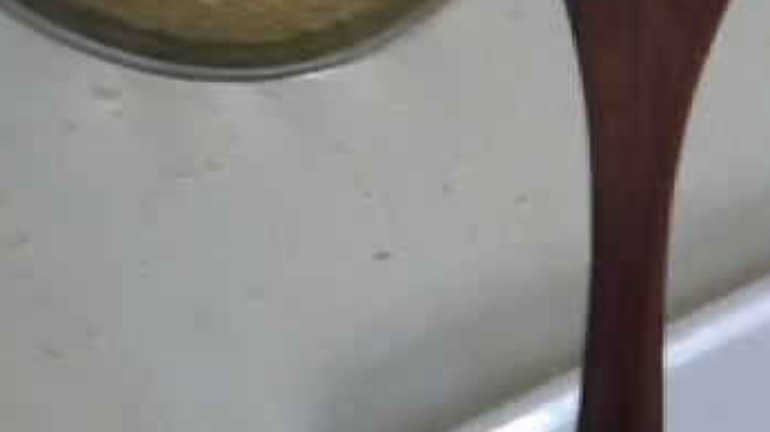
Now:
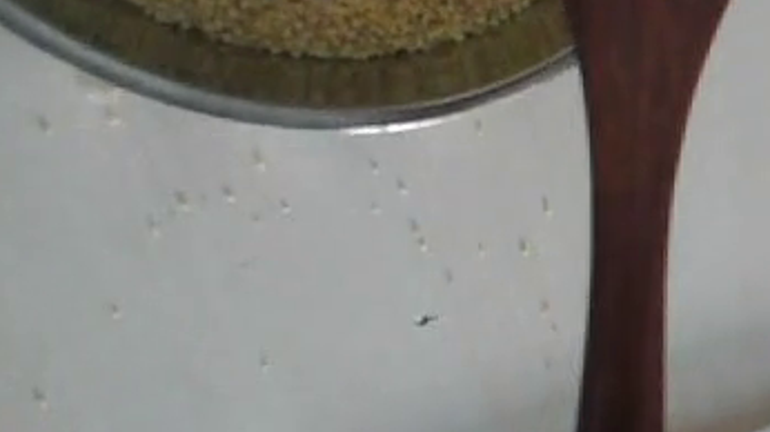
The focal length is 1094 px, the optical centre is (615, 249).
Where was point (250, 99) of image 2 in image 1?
[198, 62]
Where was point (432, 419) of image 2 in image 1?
[394, 336]
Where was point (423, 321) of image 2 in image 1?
[380, 257]
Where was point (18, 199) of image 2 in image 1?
[59, 188]
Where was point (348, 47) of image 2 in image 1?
[269, 32]
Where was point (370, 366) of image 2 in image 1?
[338, 296]
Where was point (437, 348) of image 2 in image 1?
[389, 278]
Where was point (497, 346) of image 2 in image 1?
[437, 273]
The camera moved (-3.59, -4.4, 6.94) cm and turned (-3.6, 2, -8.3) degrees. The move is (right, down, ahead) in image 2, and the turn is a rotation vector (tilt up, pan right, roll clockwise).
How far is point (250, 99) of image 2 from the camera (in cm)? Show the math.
Match in image 1: (198, 62)
Lens distortion: small
With the camera's turn undone = (198, 62) rotated by (3.6, -2, 8.3) degrees = (185, -76)
Disparity in y = -76 − 99 = -175 px
Pixels from centre = -76 − 249 = -325 px
Depth = (focal length × move down − pixels from centre × move ahead) ÷ disparity = (1094 × (-4.4) − (-325) × 6.94) ÷ (-175) = (-4813.6 − (-2255.5)) ÷ (-175) = -2558.1 ÷ (-175) = 14.6 cm
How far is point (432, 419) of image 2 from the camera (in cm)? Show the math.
Match in image 1: (394, 336)
Lens distortion: small
With the camera's turn undone = (394, 336) rotated by (3.6, -2, 8.3) degrees = (349, 232)
Disparity in y = 232 − 419 = -187 px
Pixels from centre = 232 − 249 = -17 px
Depth = (focal length × move down − pixels from centre × move ahead) ÷ disparity = (1094 × (-4.4) − (-17) × 6.94) ÷ (-187) = (-4813.6 − (-117.98)) ÷ (-187) = -4695.62 ÷ (-187) = 25.1 cm
